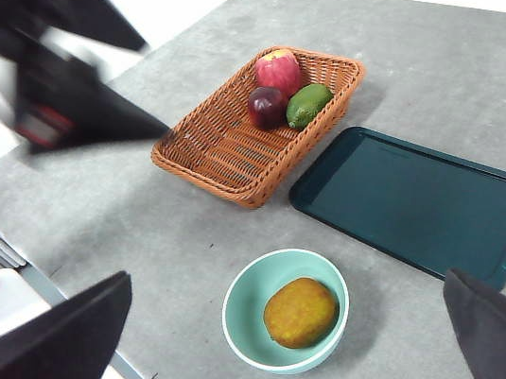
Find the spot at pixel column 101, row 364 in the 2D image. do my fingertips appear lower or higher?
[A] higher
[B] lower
A
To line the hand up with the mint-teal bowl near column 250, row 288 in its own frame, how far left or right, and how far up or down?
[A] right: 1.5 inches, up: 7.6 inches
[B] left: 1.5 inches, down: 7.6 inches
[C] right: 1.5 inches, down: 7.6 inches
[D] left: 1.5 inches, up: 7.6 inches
B
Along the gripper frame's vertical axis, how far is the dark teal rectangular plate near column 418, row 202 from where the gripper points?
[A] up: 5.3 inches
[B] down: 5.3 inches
B
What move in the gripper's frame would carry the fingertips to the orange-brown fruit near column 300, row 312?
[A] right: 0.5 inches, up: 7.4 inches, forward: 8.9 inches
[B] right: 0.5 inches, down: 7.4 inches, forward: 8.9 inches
B
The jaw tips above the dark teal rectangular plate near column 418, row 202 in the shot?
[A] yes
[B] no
B
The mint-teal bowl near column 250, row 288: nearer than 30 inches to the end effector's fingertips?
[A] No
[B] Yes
B
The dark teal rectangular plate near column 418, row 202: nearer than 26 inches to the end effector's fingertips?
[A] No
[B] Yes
B
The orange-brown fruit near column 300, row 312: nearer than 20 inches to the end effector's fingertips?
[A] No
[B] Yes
B
